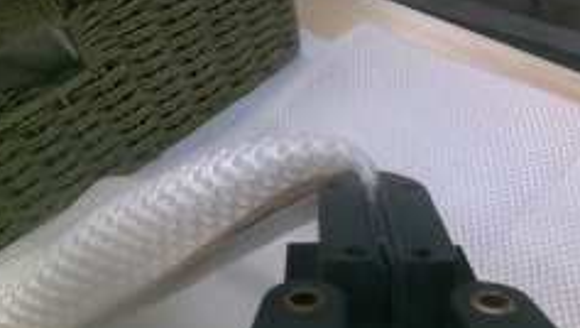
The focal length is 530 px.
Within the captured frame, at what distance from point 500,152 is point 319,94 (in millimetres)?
122

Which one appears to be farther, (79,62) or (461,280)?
(79,62)

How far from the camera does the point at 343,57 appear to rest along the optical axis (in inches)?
14.79

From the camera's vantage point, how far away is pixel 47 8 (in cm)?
26.1

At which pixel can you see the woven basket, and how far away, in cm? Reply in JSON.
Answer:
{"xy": [50, 113], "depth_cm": 28.5}

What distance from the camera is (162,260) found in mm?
130

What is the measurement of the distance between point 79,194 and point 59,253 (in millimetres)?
196

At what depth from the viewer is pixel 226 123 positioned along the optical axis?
0.35m

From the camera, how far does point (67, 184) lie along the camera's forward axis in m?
0.31

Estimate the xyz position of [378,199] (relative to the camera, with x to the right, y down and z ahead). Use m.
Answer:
(0.019, 0.008, 0.115)

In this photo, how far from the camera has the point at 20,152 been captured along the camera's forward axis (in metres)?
0.28

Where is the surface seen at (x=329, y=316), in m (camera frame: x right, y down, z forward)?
(0.005, 0.020, 0.069)

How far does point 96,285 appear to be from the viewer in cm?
13.0

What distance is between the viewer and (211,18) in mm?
337

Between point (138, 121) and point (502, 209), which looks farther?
point (138, 121)

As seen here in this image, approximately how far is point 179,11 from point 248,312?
0.590 feet

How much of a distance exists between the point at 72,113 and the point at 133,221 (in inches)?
7.42
